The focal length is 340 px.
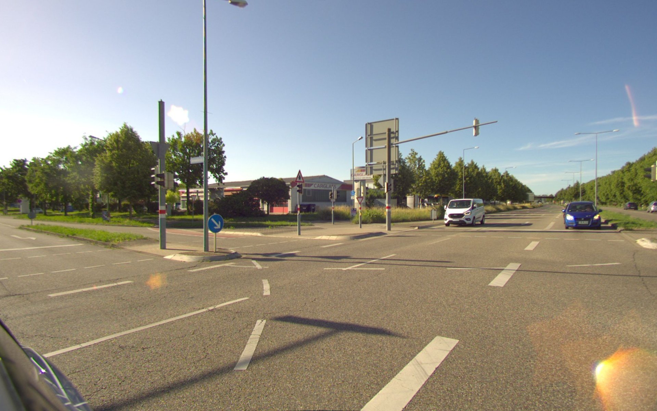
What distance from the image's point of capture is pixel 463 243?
13.9 metres

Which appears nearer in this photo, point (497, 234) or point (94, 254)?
point (94, 254)

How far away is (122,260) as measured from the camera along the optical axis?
10920 millimetres

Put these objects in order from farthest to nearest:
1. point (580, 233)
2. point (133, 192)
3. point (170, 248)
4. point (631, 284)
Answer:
point (133, 192)
point (580, 233)
point (170, 248)
point (631, 284)

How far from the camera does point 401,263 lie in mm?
9275

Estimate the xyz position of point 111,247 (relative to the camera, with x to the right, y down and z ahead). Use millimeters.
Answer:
(-8878, 1738, 14300)

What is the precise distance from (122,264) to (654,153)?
106445mm

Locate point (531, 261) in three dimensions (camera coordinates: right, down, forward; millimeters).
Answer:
(5543, 1490, 9109)

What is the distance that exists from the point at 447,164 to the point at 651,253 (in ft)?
159

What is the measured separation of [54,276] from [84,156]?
38.9 m

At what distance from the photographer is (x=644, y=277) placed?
6.87m

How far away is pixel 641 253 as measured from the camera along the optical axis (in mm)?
10092

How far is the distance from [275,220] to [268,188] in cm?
503

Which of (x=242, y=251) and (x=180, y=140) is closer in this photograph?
(x=242, y=251)

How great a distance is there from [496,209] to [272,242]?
59316mm

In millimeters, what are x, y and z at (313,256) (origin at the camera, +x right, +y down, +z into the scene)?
(-329, 1639, 10984)

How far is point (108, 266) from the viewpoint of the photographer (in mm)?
9715

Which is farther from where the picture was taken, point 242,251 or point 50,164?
point 50,164

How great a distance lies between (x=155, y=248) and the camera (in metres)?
13.8

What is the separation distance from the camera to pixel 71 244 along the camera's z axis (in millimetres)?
16048

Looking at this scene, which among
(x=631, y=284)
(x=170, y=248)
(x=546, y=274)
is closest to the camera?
(x=631, y=284)

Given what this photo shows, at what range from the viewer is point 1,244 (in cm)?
1619

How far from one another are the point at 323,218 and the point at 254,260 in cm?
2574
